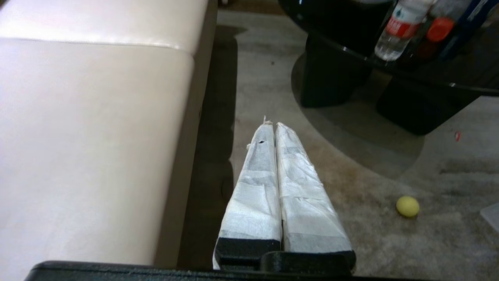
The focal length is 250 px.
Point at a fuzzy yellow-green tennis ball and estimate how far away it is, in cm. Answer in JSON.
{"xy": [407, 205], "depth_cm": 82.5}
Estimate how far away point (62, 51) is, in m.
0.546
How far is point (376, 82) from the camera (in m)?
1.328
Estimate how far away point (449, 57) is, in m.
0.690
